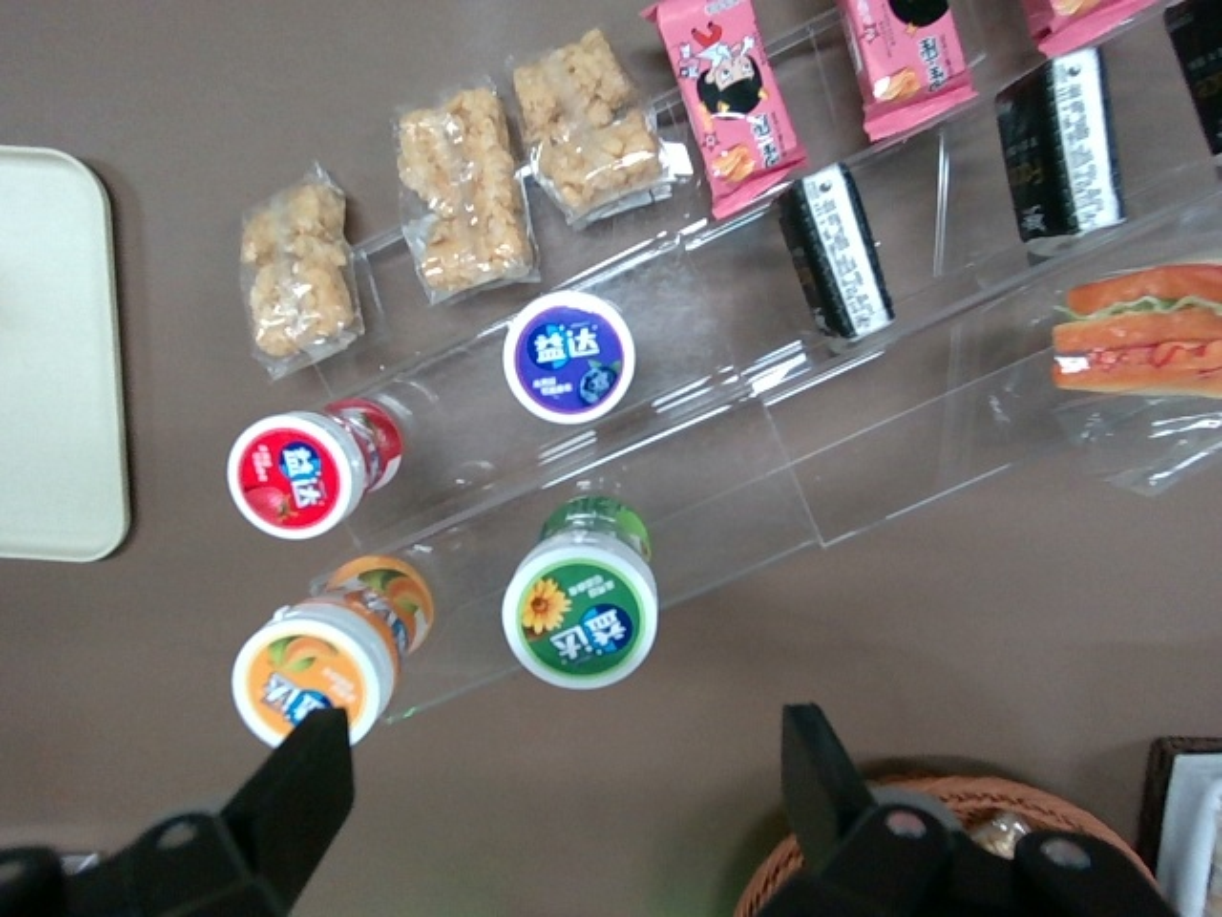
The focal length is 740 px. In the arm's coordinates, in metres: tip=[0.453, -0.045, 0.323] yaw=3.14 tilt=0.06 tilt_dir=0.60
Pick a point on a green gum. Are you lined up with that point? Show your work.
Green gum: pixel (583, 608)
Going straight down, the gripper lands at: (607, 566)
Gap right in the picture ~ -0.009 m
Gap up in the picture ~ -0.015 m
Picture right, in the arm's axes = (cos(yaw), sin(yaw)) = (cos(3.14), sin(3.14)) = (-1.000, 0.002)
Picture up, in the arm's axes = (-sin(yaw), cos(yaw)) = (-0.002, -1.000)
Move = gap right * picture right + gap up * picture up = -0.009 * (-1.000, 0.002) + (-0.015) * (-0.002, -1.000) = (0.009, 0.015) m
New position = tip + move = (0.453, -0.045) + (0.009, 0.015) = (0.462, -0.030) m
Length of the move = sqrt(0.009**2 + 0.015**2) = 0.017 m
Lined up (within 0.02 m)? 0.017 < 0.02, so yes
